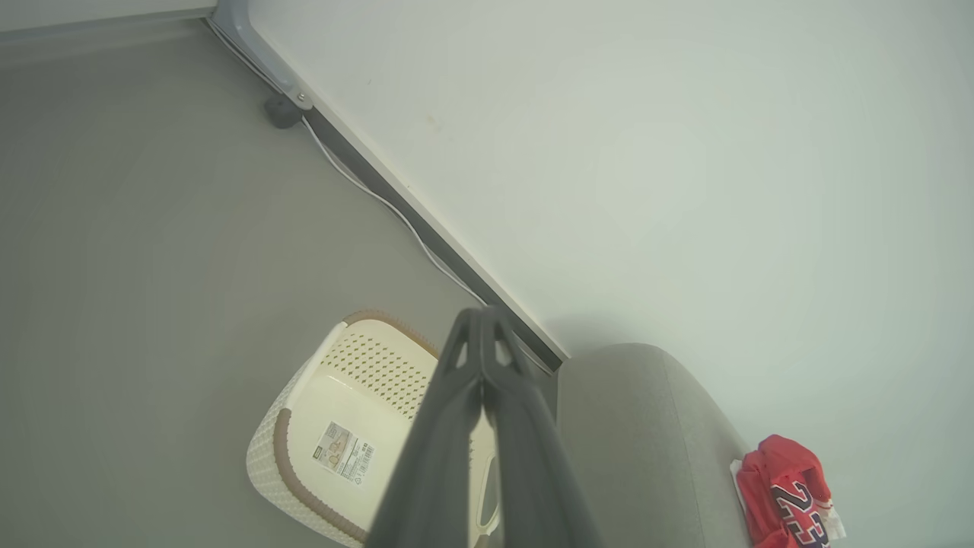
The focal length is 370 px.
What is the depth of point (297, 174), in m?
0.711
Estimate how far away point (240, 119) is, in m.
0.663
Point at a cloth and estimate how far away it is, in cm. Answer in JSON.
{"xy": [779, 478], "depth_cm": 55.1}
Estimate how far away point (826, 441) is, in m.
1.065
